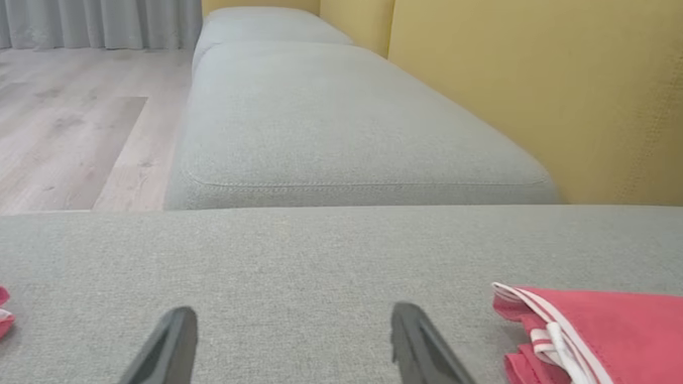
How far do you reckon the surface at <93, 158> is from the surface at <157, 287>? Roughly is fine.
Around 145 centimeters.

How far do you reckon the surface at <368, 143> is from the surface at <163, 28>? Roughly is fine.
Around 333 centimeters.

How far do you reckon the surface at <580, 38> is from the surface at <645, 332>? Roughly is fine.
Around 64 centimeters.

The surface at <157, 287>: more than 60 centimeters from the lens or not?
no

